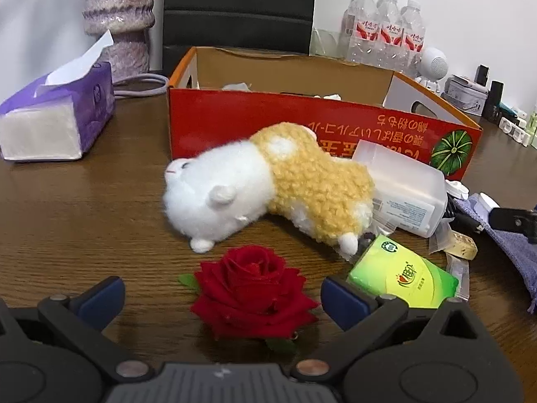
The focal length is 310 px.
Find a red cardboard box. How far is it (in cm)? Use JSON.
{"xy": [394, 99], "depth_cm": 42.1}
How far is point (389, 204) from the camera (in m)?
0.206
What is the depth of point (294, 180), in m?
0.185
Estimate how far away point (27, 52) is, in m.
0.541
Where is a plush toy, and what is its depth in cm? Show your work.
Position in the image: (279, 170)
Edge pixels: (166, 186), (373, 189)
Size in pixels = sqrt((373 - 166)**2 + (189 - 186)**2) = 207 px
True size ~ 12.9 cm
Distance from the camera = focal length * true size / size in pixels = 310 * 12.9 / 207 = 19.3 cm
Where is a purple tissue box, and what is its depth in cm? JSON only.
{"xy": [56, 123], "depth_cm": 25.0}
